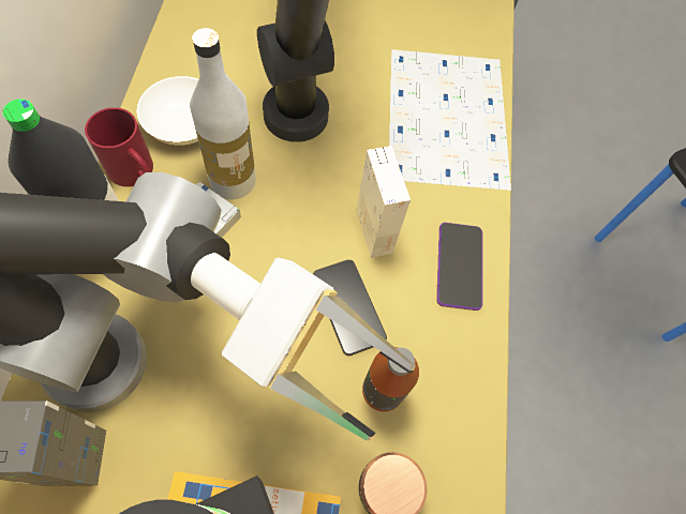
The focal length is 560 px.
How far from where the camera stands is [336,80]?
103.8 centimetres

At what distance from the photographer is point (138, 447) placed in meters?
0.744

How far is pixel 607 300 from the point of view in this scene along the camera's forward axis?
6.016ft

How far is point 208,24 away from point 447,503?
927 millimetres

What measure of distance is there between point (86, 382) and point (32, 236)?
27.9cm

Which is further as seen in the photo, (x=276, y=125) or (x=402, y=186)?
(x=276, y=125)

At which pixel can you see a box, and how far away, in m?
(382, 201), 0.750 m

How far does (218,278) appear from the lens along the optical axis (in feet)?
1.913

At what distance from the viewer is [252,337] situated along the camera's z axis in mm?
564

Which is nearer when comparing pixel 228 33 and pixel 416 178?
pixel 416 178

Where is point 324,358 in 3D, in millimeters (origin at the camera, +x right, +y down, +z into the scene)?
(-27, 146, 813)

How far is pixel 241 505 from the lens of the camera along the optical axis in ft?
2.025

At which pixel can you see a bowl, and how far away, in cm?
(168, 110), 97.6 cm

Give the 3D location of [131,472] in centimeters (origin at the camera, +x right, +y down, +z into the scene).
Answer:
(-27.4, 27.9, 73.0)

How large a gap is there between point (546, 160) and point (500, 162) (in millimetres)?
1189

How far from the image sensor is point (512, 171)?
202.8 cm

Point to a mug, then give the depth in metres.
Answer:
(123, 154), 0.840 metres

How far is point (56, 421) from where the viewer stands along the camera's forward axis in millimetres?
595

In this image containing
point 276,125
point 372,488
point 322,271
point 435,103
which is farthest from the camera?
point 435,103

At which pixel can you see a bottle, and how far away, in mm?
(388,382), 676 mm

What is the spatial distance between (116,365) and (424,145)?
609 millimetres
